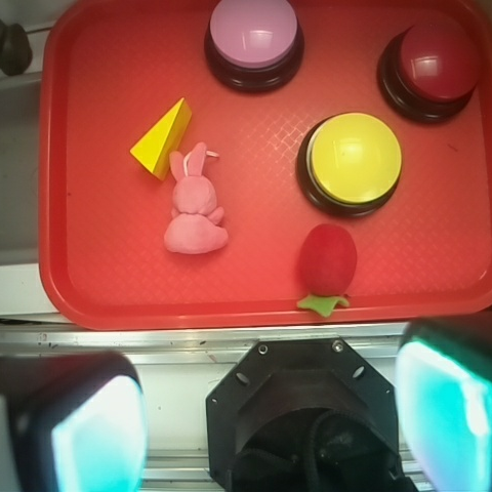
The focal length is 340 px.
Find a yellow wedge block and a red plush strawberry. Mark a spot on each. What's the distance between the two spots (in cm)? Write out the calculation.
Yellow wedge block: pixel (162, 138), depth ≈ 26.0 cm
Red plush strawberry: pixel (327, 262), depth ≈ 25.1 cm
Gap across the image ≈ 15.9 cm
Depth gap = 26.0 - 25.1 = 0.9 cm
Total distance = sqrt(gap across the image^2 + depth gap^2) = sqrt(15.9^2 + 0.9^2) = 15.9 cm
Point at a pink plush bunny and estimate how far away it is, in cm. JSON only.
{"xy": [195, 208], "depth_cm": 25.5}
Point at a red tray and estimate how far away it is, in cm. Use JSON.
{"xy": [96, 277], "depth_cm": 28.3}
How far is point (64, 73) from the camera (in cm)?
28.6
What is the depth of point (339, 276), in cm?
25.2
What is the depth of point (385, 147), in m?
0.257
